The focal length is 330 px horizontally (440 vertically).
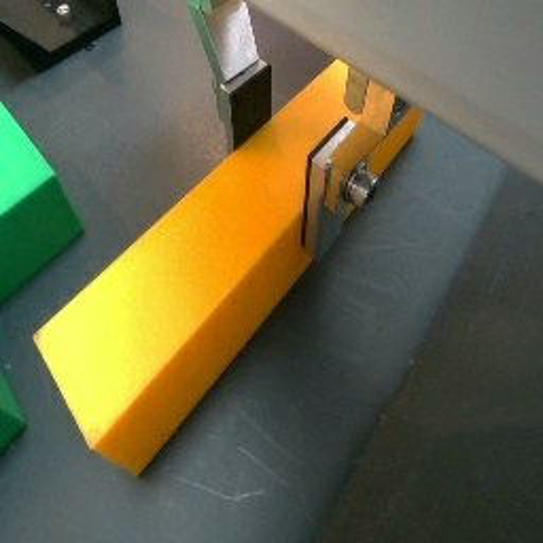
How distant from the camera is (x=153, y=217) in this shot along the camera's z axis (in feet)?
0.568

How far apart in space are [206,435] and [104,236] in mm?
95

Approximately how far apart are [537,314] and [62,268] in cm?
19.6

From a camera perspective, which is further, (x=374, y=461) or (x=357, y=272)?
(x=357, y=272)

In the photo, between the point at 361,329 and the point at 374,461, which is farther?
the point at 361,329

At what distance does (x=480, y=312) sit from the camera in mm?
122

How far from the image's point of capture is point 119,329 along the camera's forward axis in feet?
0.336

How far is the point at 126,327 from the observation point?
0.103 metres

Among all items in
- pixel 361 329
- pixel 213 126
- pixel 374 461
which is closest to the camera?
pixel 374 461

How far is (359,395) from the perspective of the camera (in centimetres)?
13.2

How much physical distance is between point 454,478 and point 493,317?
0.050 metres

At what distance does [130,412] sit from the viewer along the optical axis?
9.5cm

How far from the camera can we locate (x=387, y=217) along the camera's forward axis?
0.171 m

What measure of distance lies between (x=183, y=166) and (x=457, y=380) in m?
0.154

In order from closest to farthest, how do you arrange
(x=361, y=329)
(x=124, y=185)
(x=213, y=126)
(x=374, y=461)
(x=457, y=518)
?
(x=457, y=518), (x=374, y=461), (x=361, y=329), (x=124, y=185), (x=213, y=126)

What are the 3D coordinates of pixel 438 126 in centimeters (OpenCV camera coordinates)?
(10.5, -6.6, 20.0)

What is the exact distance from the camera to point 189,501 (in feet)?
0.385

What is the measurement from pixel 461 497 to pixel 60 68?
28.9 cm

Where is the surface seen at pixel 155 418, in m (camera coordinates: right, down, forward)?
(-0.036, 0.036, 0.108)

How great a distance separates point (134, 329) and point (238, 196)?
5.2 centimetres

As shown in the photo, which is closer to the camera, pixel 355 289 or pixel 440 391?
pixel 440 391

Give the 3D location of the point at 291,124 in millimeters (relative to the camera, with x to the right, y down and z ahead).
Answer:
(11, -48, 143)

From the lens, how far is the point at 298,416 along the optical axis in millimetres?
129
